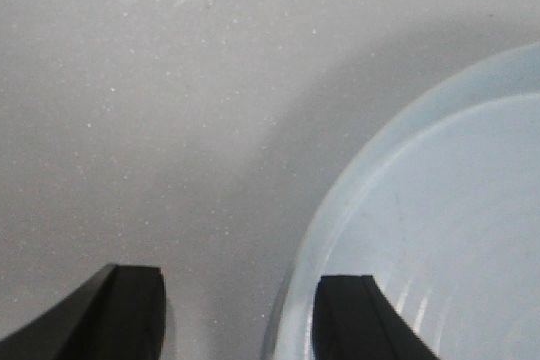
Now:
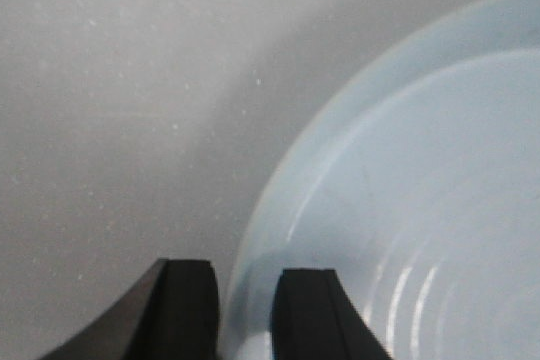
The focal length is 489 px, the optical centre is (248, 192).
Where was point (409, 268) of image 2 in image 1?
[433, 286]
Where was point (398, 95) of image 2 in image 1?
[429, 130]
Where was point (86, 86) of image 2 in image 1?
[158, 114]
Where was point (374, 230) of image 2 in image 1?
[405, 249]
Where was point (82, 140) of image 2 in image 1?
[152, 160]
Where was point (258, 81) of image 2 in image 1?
[307, 114]
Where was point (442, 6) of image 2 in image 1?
[469, 54]
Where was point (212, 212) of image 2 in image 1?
[262, 228]
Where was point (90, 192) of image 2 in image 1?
[157, 206]
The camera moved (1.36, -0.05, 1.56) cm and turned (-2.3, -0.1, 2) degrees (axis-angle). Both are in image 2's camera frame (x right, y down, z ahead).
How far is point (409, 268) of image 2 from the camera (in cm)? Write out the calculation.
Same point in image 1: (433, 286)
Lens distortion: small
Corrected for the turn = (433, 286) rotated by (2.3, 0.1, -2) degrees = (436, 259)
Parallax in x = 436 − 409 = 27 px
Pixels from centre = 436 − 248 = 188 px
Depth = (focal length × move right − pixels from centre × move ahead) ÷ parallax = (489 × 1.36 − 188 × 1.56) ÷ 27 = (665.04 − 293.28) ÷ 27 = 371.76 ÷ 27 = 13.8 cm
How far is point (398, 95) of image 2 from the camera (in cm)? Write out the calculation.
Same point in image 1: (429, 130)
Lens distortion: small
Corrected for the turn = (429, 130) rotated by (2.3, 0.1, -2) degrees = (428, 104)
Parallax in x = 428 − 398 = 30 px
Pixels from centre = 428 − 248 = 180 px
Depth = (focal length × move right − pixels from centre × move ahead) ÷ parallax = (489 × 1.36 − 180 × 1.56) ÷ 30 = (665.04 − 280.8) ÷ 30 = 384.24 ÷ 30 = 12.8 cm
